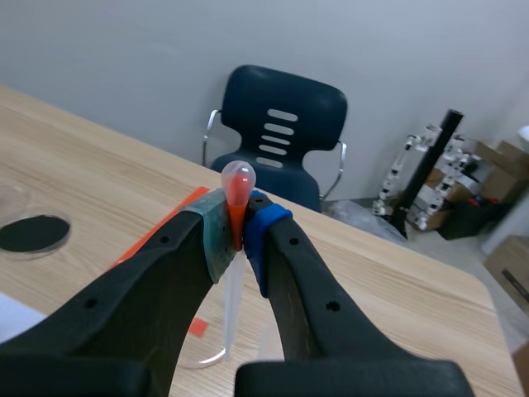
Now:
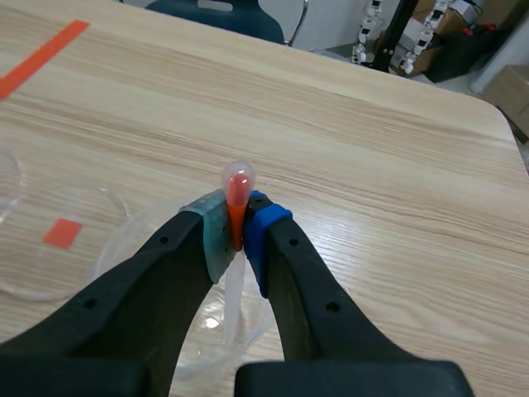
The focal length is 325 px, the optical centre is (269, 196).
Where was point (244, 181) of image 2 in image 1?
moved
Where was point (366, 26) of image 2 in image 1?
[386, 187]
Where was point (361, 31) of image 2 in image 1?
[381, 190]
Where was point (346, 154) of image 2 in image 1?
[370, 302]
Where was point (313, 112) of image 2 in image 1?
[349, 269]
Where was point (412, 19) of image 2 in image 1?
[424, 185]
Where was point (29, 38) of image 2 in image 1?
[175, 196]
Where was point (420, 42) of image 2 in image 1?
[432, 205]
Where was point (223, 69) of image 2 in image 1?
hidden
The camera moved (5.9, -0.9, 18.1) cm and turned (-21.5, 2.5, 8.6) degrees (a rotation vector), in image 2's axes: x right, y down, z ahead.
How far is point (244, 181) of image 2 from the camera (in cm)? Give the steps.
Same point in image 1: it moved, so can't triangulate
Depth by eye ≈ 10.9 cm
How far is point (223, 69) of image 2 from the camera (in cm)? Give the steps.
Same point in image 1: hidden, so can't triangulate
Depth by eye ≈ 38.0 cm
